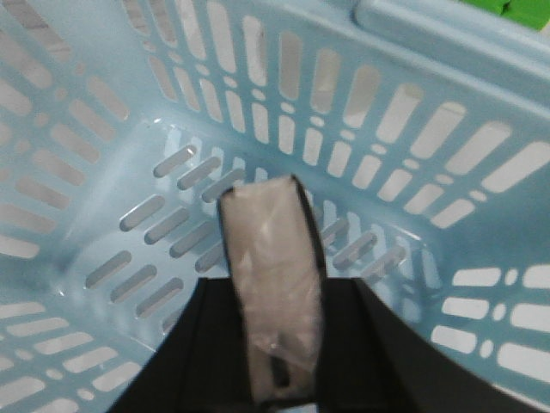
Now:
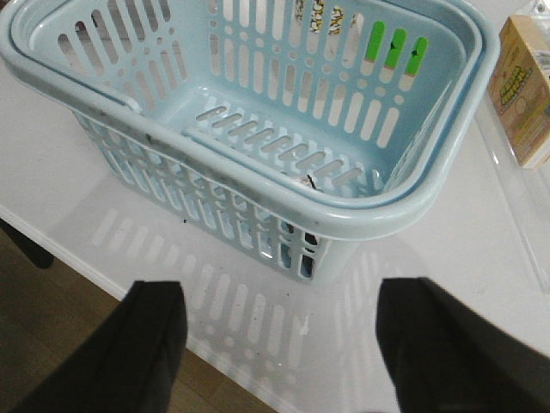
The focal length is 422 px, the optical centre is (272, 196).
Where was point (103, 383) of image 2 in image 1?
on the gripper
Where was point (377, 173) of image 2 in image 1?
[431, 256]
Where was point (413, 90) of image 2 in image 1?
[512, 199]
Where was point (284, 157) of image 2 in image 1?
hidden
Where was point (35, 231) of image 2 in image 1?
out of view
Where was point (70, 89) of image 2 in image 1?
out of view
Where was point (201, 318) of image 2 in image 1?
out of view
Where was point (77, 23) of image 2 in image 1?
out of view
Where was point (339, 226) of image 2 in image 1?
out of view
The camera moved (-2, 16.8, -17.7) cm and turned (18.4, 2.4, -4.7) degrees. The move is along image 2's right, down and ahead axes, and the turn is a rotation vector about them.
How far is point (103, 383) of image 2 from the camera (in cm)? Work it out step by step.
In image 1: it moves with the camera, so can't triangulate
Depth ≈ 7.3 cm
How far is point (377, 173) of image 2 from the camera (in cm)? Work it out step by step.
In image 1: (431, 256)
Lens distortion: small
Without the rotation = (431, 256) rotated by (-18.4, -2.4, 4.7) degrees = (415, 418)
Disparity in y = 418 - 173 = 245 px
Pixels from centre = 418 - 196 = 222 px
Depth = (focal length × move down - pixels from centre × move ahead) / disparity = (422 × 16.8 - 222 × (-17.7)) / 245 = (7089.6 - (-3929.4)) / 245 = 11019 / 245 = 45.0 cm
